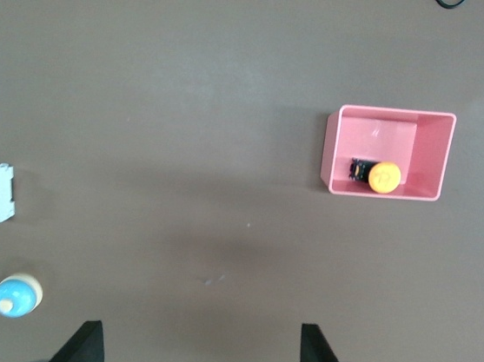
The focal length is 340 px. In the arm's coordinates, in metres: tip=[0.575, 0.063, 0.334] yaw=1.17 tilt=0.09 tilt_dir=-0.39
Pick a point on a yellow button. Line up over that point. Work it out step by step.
Yellow button: at (384, 178)
Where the gripper would land: (217, 204)
Offset right in the picture ≈ 0.205 m
Offset up in the picture ≈ 0.044 m
Picture right, in the arm's axes = (cos(yaw), sin(yaw)) = (cos(1.17), sin(1.17)) = (0.390, 0.921)
Picture up, in the arm's axes = (-sin(yaw), cos(yaw)) = (-0.921, 0.390)
Move = offset right · picture right + offset up · picture up = 0.205 · (0.390, 0.921) + 0.044 · (-0.921, 0.390) = (0.039, 0.206) m
Target = tip + move = (0.575, 0.063) + (0.039, 0.206) = (0.614, 0.269) m
Distance to move = √(0.039² + 0.206²) = 0.210 m
Lined up already (within 0.02 m)? 0.210 ≥ 0.02, so no
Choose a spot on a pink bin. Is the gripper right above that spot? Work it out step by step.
Pink bin: at (407, 138)
Where the gripper would land: (217, 204)
Offset right in the picture ≈ 0.272 m
Offset up in the picture ≈ 0.090 m
Picture right, in the arm's axes = (cos(yaw), sin(yaw)) = (cos(1.17), sin(1.17)) = (0.390, 0.921)
Picture up, in the arm's axes = (-sin(yaw), cos(yaw)) = (-0.921, 0.390)
Move = offset right · picture right + offset up · picture up = 0.272 · (0.390, 0.921) + 0.090 · (-0.921, 0.390) = (0.023, 0.286) m
Target = tip + move = (0.575, 0.063) + (0.023, 0.286) = (0.598, 0.349) m
Distance to move = √(0.023² + 0.286²) = 0.287 m
Lined up (within 0.02 m)? 0.287 ≥ 0.02, so no
